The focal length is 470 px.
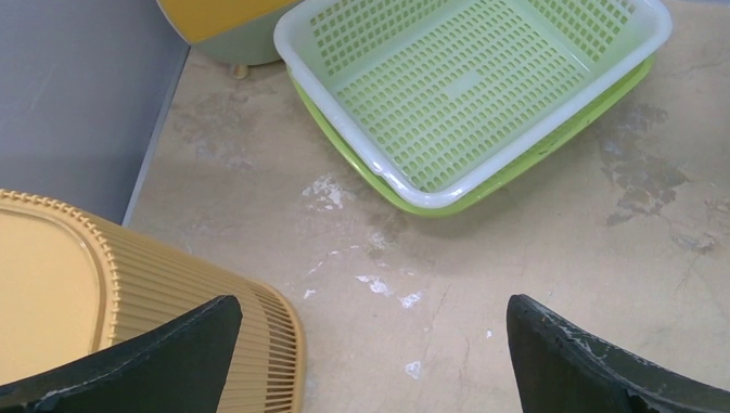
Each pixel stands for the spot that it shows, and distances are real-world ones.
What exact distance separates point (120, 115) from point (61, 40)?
0.10 metres

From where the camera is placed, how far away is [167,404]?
0.10 m

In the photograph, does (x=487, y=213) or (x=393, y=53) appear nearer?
(x=487, y=213)

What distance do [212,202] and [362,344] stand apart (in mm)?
233

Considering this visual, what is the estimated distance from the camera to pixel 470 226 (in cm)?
51.0

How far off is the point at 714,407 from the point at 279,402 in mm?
391

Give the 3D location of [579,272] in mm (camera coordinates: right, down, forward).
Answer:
(231, 71, 484)

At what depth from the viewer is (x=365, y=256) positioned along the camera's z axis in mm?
505

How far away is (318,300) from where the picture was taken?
0.49 metres

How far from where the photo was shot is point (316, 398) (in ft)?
1.50

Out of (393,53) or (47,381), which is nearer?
(47,381)

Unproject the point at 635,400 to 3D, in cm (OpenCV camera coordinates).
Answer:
(4.2, 3.0, 6.8)

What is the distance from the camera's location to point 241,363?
1.056 feet

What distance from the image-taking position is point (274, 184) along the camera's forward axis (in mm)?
542

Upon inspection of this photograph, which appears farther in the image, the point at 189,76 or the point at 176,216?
the point at 189,76

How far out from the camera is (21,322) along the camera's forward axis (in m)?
0.20

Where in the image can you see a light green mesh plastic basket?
(475, 72)

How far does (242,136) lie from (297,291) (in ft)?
0.66

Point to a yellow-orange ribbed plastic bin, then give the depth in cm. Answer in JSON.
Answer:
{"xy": [18, 278], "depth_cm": 20.4}
